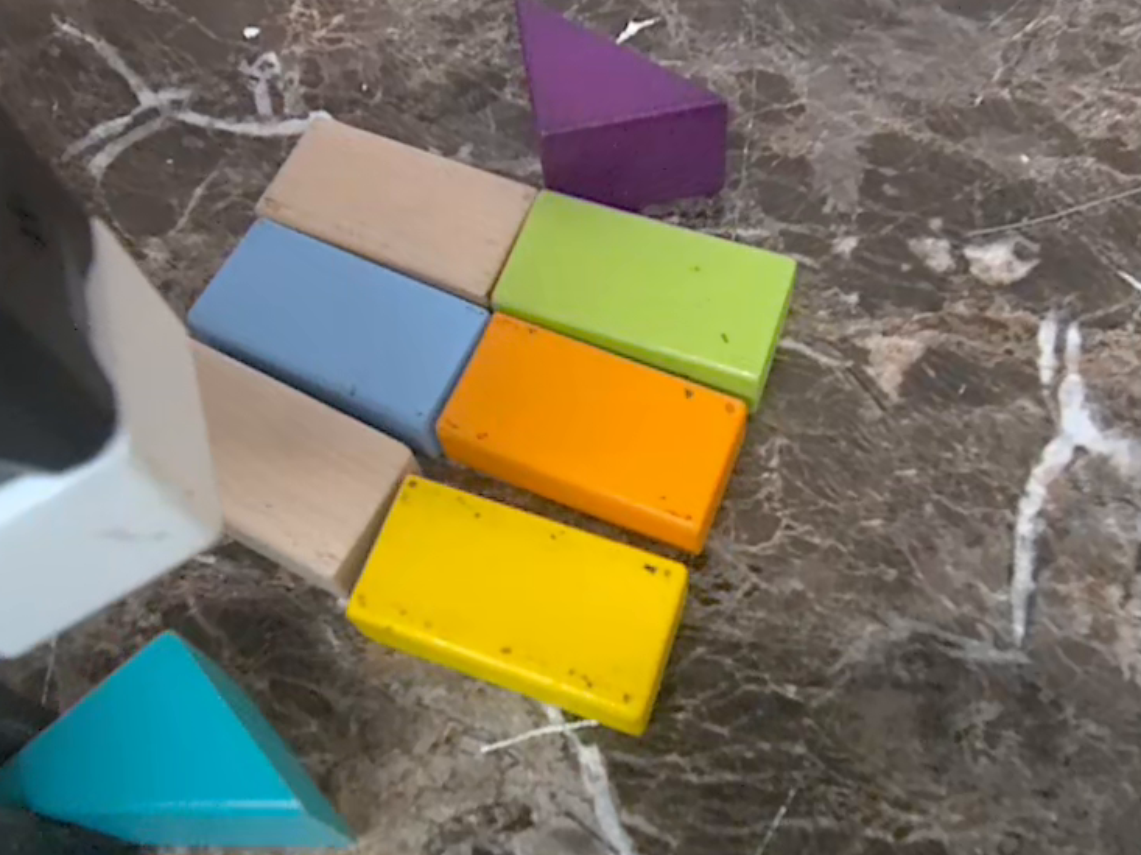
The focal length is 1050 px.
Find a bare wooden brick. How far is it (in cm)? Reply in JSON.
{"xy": [298, 477], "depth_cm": 20.9}
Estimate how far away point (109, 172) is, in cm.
26.4
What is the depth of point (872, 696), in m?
0.199
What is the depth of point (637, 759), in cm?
19.6
